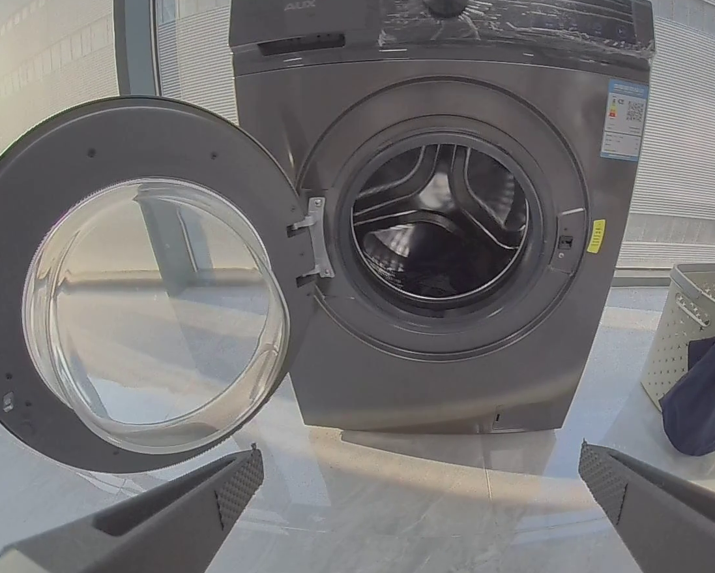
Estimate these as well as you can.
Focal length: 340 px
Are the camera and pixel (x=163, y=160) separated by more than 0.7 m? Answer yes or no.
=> no
